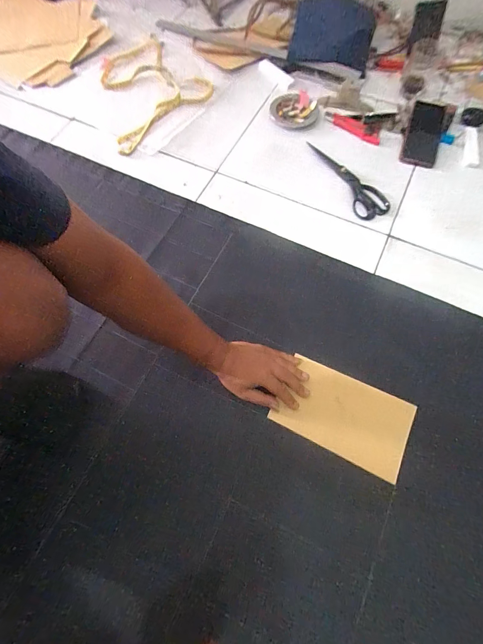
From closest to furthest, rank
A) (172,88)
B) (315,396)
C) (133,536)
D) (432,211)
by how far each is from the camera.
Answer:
(133,536) → (315,396) → (432,211) → (172,88)

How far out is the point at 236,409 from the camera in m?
0.501

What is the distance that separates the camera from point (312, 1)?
2.709 ft

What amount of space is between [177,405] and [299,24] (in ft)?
3.748

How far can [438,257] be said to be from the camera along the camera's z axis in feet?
2.056

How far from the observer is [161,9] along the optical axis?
95.6 cm

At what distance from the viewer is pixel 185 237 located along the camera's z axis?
2.121ft

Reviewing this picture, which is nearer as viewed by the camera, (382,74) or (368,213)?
(368,213)

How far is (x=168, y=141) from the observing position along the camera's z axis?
76.0 cm

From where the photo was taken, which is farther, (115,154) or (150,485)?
(115,154)

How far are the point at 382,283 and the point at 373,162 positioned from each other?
0.300m

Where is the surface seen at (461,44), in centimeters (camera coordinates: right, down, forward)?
(64.3, -80.8, 91.4)

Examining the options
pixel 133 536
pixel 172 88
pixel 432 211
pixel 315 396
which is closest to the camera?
pixel 133 536

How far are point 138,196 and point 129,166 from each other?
3.60 inches

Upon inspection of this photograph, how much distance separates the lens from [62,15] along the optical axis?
2.840ft

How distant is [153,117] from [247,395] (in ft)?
2.364

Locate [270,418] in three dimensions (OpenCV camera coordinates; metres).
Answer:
(0.047, 0.156, 0.507)

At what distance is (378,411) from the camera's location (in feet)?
1.638

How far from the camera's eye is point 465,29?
0.868 m

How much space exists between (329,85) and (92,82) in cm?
61.6

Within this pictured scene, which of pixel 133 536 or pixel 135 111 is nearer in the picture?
pixel 133 536

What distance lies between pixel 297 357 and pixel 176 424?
22.6cm

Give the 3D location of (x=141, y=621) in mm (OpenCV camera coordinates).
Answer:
(-115, 346, 362)
